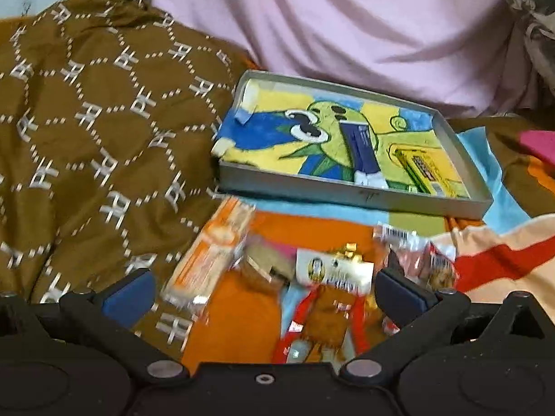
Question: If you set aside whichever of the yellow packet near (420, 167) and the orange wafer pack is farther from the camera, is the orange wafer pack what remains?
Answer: yes

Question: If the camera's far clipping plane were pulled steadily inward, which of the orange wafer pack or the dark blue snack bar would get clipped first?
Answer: the dark blue snack bar

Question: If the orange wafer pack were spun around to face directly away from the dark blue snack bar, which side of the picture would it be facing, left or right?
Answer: left

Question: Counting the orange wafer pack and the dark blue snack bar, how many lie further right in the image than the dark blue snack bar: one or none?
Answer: none

